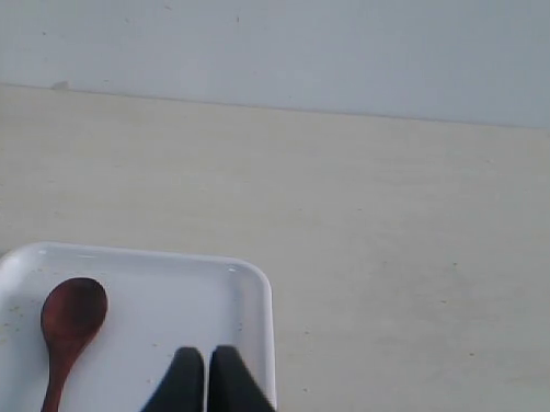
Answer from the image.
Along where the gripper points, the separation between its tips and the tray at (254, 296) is 264 millimetres.
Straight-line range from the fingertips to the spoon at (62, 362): 232 millimetres.
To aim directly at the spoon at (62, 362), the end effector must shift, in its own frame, down.
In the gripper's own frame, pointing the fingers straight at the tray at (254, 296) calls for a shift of 34 millimetres to the right and 109 millimetres down.
